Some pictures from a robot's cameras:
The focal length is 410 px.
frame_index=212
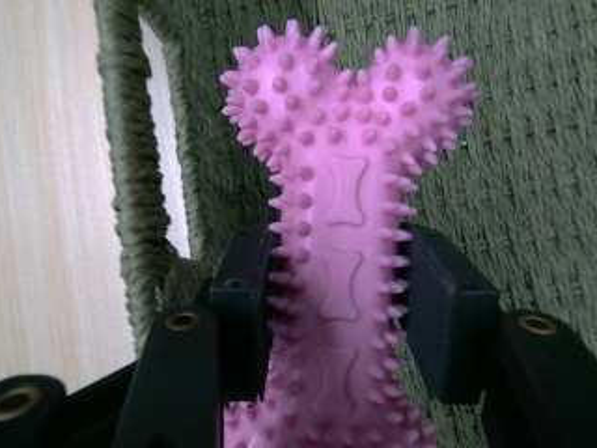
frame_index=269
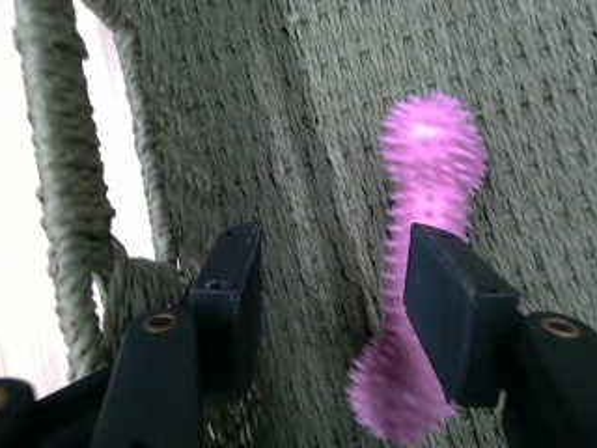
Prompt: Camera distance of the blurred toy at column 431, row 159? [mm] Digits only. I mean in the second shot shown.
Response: 178

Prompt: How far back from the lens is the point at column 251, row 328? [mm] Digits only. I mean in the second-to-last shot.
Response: 71

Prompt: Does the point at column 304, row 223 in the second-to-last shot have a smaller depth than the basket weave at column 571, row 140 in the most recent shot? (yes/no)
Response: Yes.

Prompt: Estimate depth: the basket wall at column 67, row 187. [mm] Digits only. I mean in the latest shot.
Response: 83

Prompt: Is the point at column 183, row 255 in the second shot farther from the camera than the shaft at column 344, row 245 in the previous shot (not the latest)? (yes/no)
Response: Yes.

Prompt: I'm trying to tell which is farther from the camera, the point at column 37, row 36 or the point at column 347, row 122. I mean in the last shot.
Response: point at column 347, row 122

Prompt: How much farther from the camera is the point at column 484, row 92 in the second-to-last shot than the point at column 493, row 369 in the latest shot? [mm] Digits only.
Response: 133

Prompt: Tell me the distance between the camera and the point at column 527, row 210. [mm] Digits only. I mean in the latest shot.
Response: 181

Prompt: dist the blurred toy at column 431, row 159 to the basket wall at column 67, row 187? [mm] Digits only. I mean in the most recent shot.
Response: 144

